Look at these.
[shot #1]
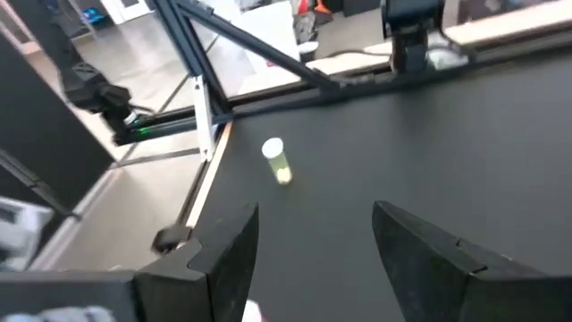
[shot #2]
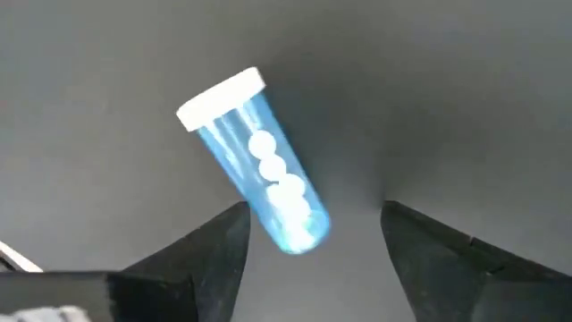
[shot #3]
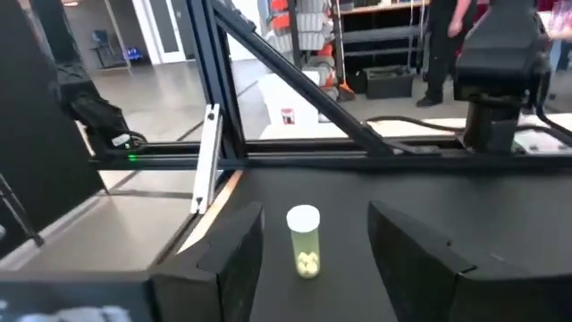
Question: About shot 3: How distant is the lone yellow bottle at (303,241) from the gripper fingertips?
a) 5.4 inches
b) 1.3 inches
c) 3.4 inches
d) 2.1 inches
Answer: a

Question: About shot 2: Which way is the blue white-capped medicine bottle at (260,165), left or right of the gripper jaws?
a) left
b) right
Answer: a

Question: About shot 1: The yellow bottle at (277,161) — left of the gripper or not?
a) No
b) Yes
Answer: b

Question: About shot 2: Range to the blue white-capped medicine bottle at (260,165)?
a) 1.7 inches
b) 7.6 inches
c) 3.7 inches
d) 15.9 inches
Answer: c

